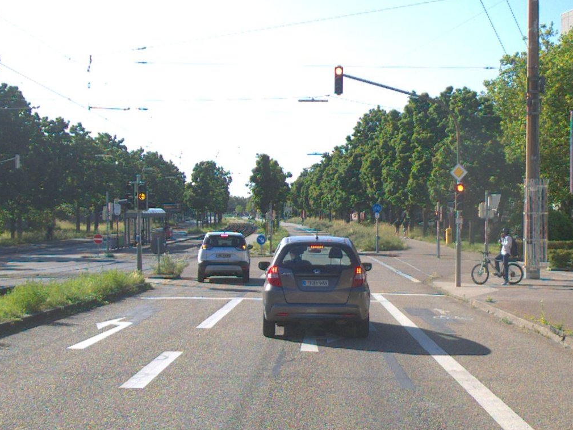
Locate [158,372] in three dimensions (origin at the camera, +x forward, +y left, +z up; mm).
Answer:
(10318, 1427, -1678)

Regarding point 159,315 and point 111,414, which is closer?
point 111,414

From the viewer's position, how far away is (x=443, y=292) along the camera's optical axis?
26.9 m

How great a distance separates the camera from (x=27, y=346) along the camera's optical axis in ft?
42.1

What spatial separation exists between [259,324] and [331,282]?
109 inches

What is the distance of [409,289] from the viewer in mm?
27577

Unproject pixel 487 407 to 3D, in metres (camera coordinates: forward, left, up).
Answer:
(8.32, -1.85, -1.69)

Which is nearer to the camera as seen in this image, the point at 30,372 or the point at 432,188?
the point at 30,372

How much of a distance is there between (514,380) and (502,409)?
5.61ft

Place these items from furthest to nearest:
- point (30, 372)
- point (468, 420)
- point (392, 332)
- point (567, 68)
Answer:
1. point (567, 68)
2. point (392, 332)
3. point (30, 372)
4. point (468, 420)

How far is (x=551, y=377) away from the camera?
10.2 m

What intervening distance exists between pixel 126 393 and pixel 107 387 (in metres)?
0.38

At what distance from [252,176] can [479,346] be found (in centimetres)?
5507

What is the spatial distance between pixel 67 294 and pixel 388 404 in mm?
11653

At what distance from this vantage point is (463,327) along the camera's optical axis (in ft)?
52.4

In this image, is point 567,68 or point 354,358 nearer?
point 354,358

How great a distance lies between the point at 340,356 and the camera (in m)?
11.8

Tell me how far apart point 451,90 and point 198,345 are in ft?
222

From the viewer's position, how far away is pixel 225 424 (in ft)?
24.6

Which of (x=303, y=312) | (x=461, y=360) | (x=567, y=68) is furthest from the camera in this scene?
(x=567, y=68)

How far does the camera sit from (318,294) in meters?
13.7

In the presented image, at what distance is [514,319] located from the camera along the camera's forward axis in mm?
17425

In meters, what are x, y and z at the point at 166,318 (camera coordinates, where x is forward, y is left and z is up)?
(16.97, 2.20, -1.82)
